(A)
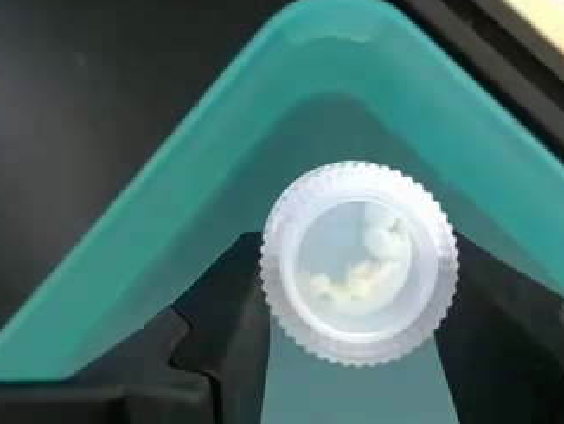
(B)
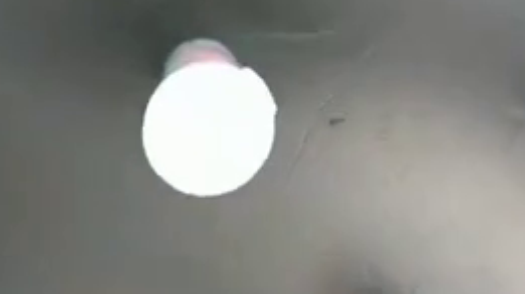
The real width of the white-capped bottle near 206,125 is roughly 0.026 m.
